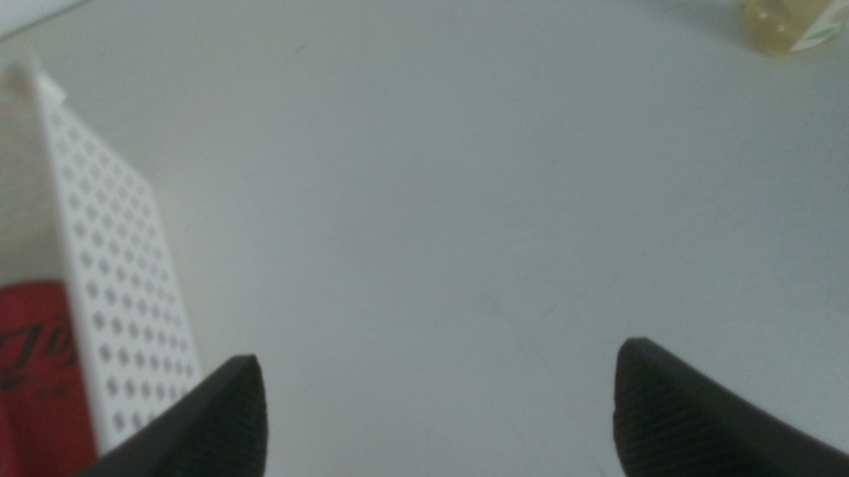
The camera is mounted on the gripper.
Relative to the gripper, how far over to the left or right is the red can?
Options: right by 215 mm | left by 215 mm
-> left by 215 mm
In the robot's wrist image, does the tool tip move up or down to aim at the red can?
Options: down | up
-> down
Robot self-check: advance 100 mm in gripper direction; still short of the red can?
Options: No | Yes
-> Yes
